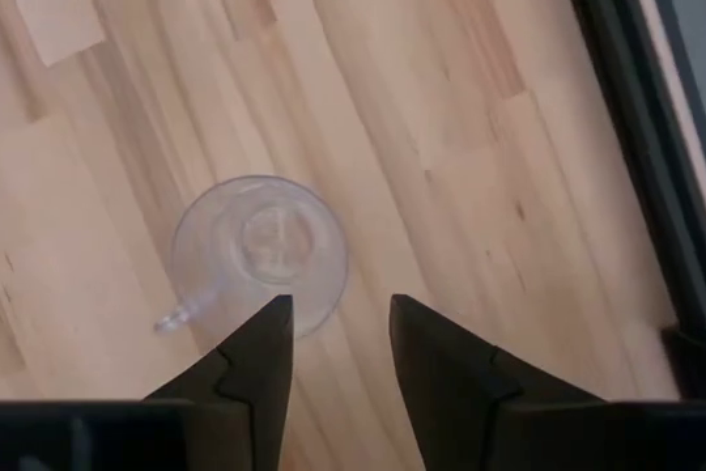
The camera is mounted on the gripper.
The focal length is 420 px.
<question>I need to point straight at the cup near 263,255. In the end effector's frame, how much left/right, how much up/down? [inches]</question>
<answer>1.5 inches left and 1.7 inches down</answer>
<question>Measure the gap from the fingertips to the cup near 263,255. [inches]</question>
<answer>6.0 inches</answer>
